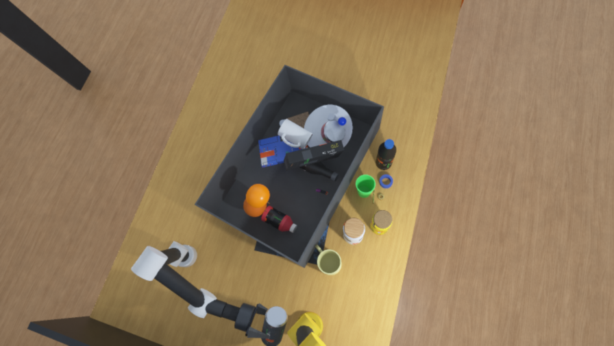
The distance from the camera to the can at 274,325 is 99 cm.
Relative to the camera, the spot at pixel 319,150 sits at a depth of 116 cm.
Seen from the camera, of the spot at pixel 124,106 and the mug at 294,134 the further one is the spot at pixel 124,106.
